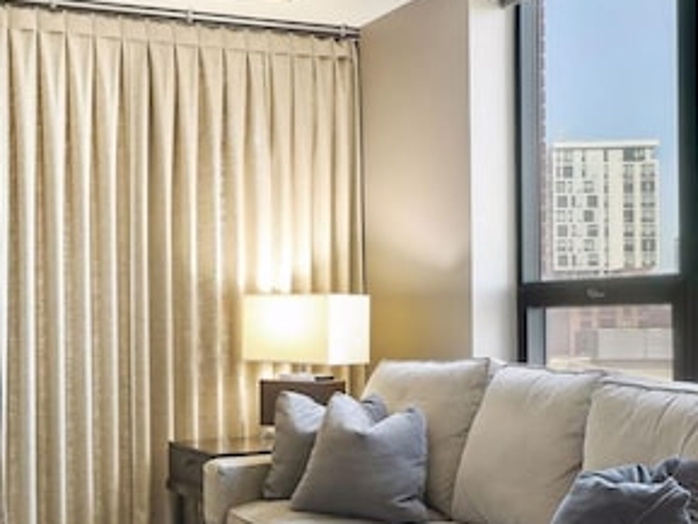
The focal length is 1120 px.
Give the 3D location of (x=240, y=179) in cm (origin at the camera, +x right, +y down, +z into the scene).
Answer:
(-47, -35, 481)

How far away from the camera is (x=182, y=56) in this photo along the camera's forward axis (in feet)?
15.5

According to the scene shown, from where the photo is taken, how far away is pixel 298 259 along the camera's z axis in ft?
16.2

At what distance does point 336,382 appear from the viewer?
450cm

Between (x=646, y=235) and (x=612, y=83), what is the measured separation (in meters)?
0.56

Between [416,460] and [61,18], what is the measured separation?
2.30m

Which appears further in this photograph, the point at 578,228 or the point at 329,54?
the point at 329,54

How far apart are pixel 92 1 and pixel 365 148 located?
4.44 feet

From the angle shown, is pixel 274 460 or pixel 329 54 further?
pixel 329 54

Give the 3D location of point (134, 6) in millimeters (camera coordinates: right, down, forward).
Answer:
(-881, -1042, 4588)

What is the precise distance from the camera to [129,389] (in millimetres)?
4514

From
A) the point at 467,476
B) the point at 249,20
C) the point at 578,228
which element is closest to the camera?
the point at 467,476

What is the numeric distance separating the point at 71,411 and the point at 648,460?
2425mm

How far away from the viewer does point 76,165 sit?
4.47 metres

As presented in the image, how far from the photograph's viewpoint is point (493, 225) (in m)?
4.34

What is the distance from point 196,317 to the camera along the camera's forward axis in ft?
15.3

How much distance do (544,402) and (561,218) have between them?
1094 millimetres

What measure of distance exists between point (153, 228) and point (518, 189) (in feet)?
4.90

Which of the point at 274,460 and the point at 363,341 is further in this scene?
the point at 363,341

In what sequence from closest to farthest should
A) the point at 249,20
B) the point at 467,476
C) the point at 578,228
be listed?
1. the point at 467,476
2. the point at 578,228
3. the point at 249,20

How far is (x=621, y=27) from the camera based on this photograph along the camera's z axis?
3916 millimetres

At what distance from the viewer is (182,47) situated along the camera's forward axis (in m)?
4.73

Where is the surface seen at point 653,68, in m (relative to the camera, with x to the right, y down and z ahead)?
(0.98, -0.62, 3.74)
